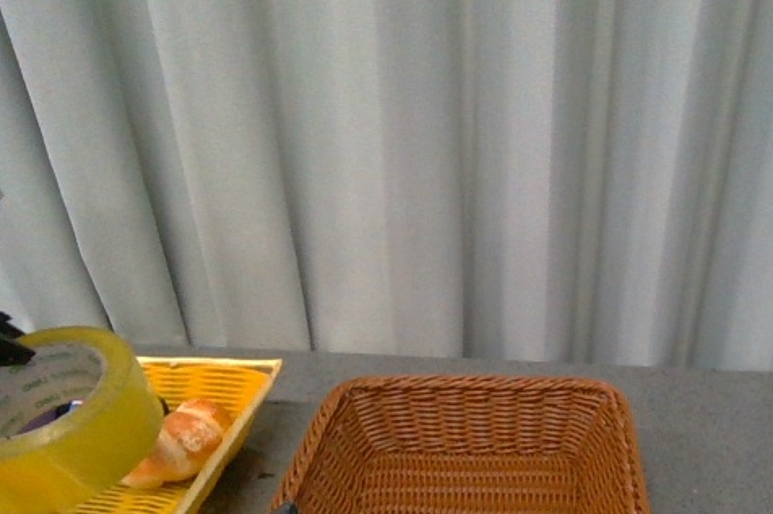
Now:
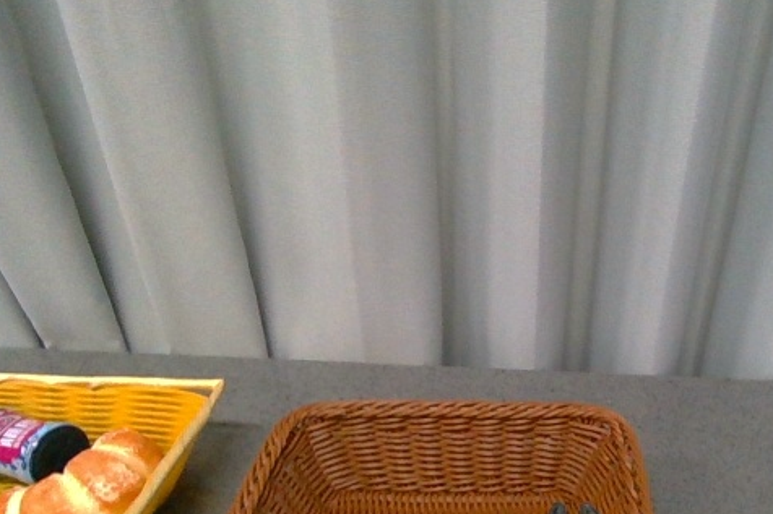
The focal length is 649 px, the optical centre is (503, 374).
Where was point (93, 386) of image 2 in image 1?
[172, 365]
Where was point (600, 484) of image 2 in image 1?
[597, 442]
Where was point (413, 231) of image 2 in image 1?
[440, 238]
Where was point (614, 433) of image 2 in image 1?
[610, 401]
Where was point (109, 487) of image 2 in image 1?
[194, 440]
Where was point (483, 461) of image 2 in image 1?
[499, 426]
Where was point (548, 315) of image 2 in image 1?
[555, 312]
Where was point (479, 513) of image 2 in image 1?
[497, 468]
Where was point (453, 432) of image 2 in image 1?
[475, 401]
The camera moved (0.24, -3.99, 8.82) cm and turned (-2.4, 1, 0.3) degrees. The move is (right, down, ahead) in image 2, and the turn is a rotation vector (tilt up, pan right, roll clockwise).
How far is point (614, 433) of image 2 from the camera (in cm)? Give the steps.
In image 1: (610, 401)
Lens distortion: small
With the camera's turn undone = (610, 401) rotated by (2.4, -1, -0.3) degrees = (598, 373)
Parallax in y = 373 - 433 = -60 px
Pixels from centre = 373 - 374 = -1 px
Depth = (focal length * move down - pixels from centre * move ahead) / parallax = (649 * (-3.99) - (-1) * 8.82) / (-60) = (-2589.51 - (-8.82)) / (-60) = -2580.69 / (-60) = 43.0 cm
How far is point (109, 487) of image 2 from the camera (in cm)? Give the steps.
In image 1: (194, 440)
Lens distortion: small
With the camera's turn undone = (194, 440) rotated by (2.4, -1, -0.3) degrees = (181, 415)
Parallax in x = 181 - 109 = 72 px
Pixels from centre = 181 - 503 = -322 px
Depth = (focal length * move right - pixels from centre * move ahead) / parallax = (649 * 0.24 - (-322) * 8.82) / 72 = (155.76 - (-2840.04)) / 72 = 2995.8 / 72 = 41.6 cm
